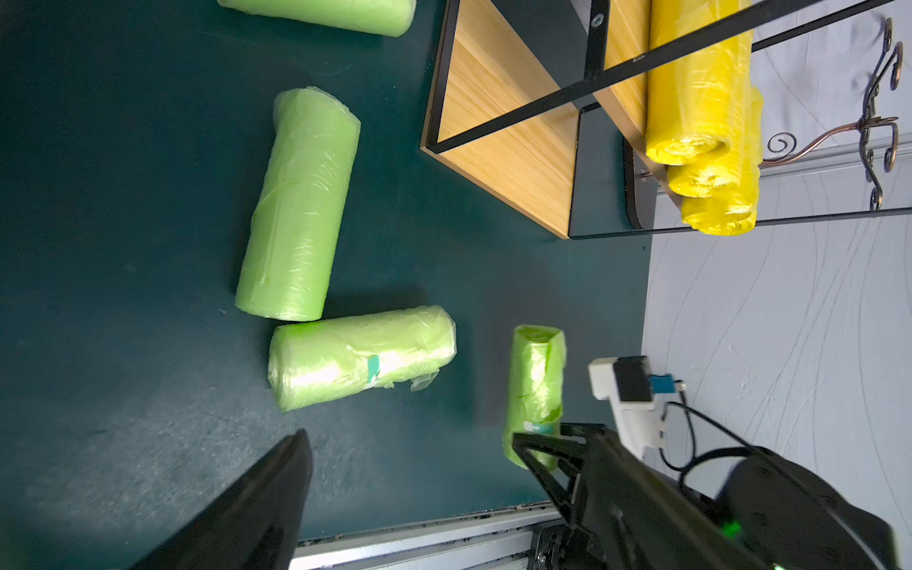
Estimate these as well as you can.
Q: The arm sets a ruler down so it separates the outermost yellow roll at (688, 105) from the light green roll at (539, 345). Which side of the ruler is the light green roll at (539, 345) on in the image, left or right?
A: left
Q: With left and right reversed by mistake, which of the outermost yellow roll at (688, 105) or the light green roll at (539, 345) would be picked as 'the one on the left'?
A: the outermost yellow roll
